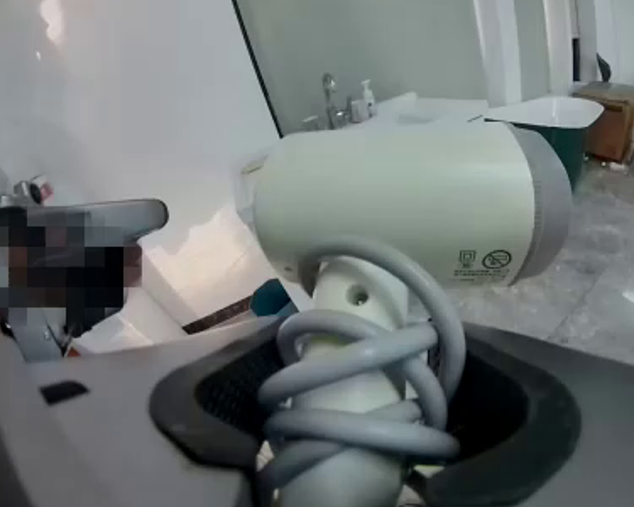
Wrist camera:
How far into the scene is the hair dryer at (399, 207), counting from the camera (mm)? Roughly 75mm.
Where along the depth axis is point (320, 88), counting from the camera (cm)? Its depth is about 115.4cm.
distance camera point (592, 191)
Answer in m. It's 1.108m away.
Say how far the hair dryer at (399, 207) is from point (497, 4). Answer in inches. It's about 83.7in.
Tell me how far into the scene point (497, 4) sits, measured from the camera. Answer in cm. Roughly 90.8cm.
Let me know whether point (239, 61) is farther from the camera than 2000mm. No.
